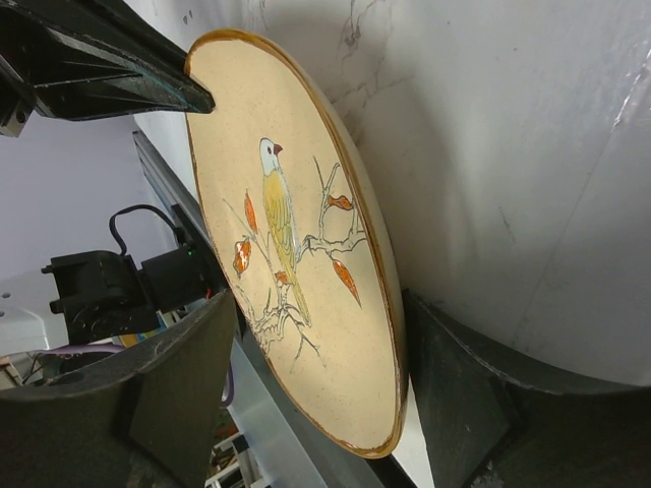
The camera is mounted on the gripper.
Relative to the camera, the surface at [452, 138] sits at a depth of 4.2 inches.
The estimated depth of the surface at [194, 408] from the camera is 4.0 inches.
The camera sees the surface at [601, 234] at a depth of 3.2 inches.
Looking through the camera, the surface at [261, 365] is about 15.7 inches away.
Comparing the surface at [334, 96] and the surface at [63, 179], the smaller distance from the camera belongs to the surface at [334, 96].
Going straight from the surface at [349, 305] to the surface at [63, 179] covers 24.6 inches.
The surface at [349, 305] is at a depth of 6.5 inches.
